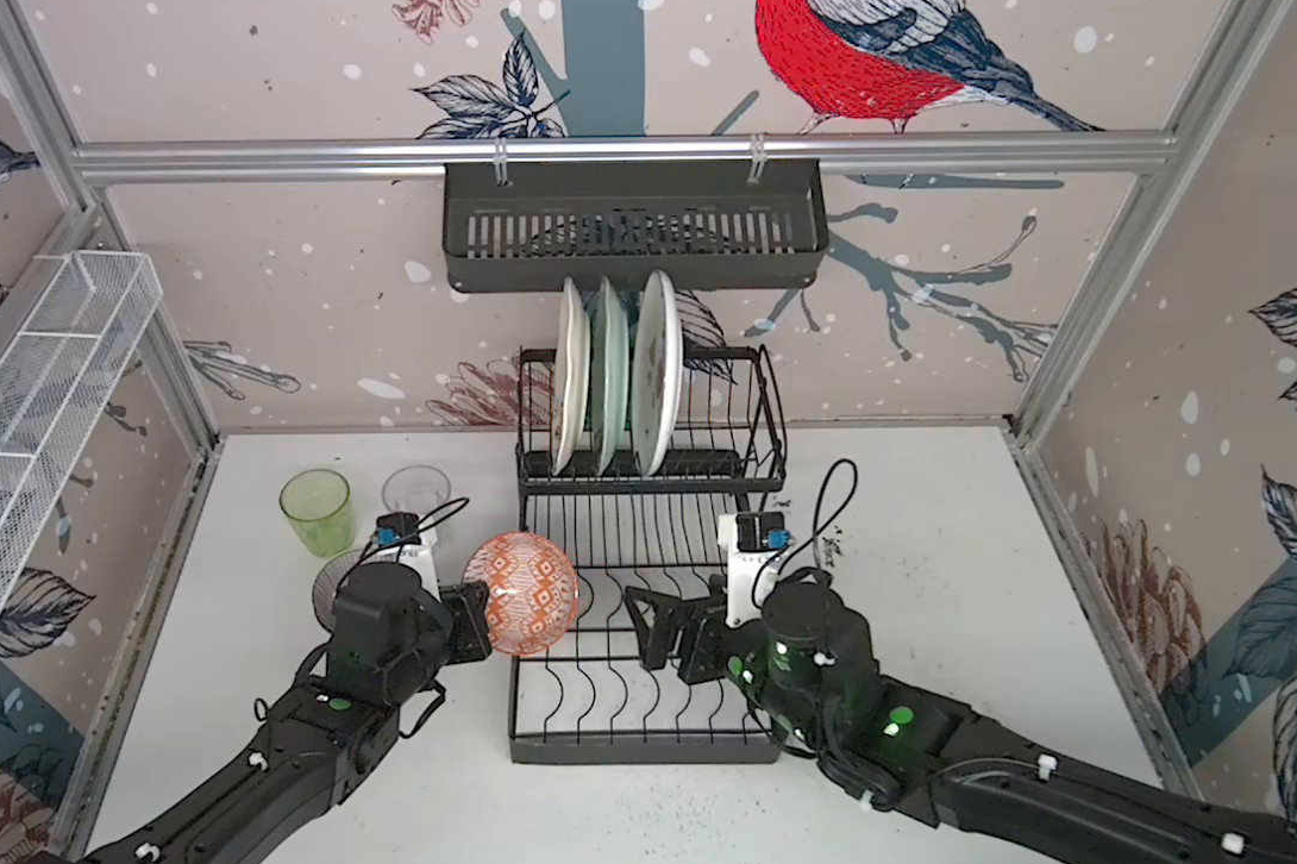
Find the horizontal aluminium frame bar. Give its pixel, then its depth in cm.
(92, 157), 94.4 cm
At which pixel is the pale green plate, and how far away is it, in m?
(609, 346), 0.779 m
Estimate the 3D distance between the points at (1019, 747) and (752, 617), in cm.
21.5
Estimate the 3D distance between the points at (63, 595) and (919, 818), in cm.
89.3
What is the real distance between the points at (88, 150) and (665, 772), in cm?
91.4
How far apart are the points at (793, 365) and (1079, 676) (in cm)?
52.4
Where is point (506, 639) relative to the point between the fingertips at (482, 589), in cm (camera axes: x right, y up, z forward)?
2.6, -4.6, -2.8
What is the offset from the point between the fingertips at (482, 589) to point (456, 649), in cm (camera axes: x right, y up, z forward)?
-1.4, -4.4, -9.4
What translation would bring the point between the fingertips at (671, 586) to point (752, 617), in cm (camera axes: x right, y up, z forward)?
5.5, -1.6, -8.9
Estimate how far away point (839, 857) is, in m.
0.85
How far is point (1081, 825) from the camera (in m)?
0.50
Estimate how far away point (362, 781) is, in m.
0.65
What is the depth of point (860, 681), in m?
0.59
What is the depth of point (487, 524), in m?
1.13
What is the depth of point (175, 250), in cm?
106.2
